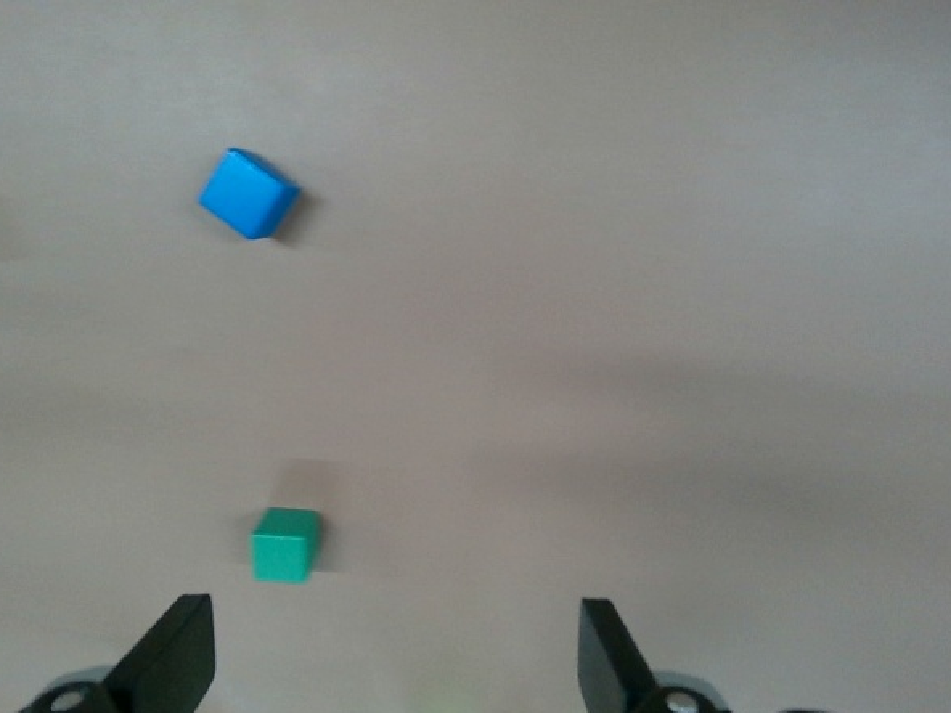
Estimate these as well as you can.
Taken left-right from the claw, the green cube at <285, 538> is located 5.0 in to the left.
Taken left-right from the claw, the small bright blue cube at <249, 193> is located 5.2 in to the left.
The forward offset of the green cube at <285, 538> from the gripper's fingertips along the tool axis is 15.1 in.
The axial distance from the jaws to the small bright blue cube at <249, 193> is 12.6 in.
In the wrist camera frame, the gripper points at the small bright blue cube at <249, 193> by going up.
